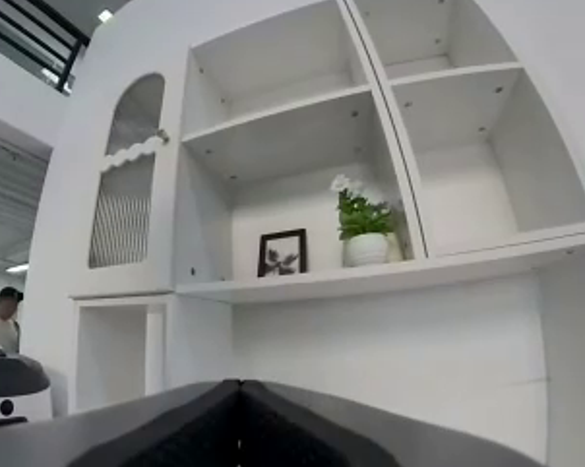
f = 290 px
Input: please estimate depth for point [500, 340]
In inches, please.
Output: Approximately 21.5 in.
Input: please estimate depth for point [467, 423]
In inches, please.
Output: Approximately 20.2 in.
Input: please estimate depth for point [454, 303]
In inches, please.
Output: Approximately 23.6 in.
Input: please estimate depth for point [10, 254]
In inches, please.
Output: Approximately 140.7 in.
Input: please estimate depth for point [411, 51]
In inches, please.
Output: Approximately 28.8 in.
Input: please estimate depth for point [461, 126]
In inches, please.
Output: Approximately 23.6 in.
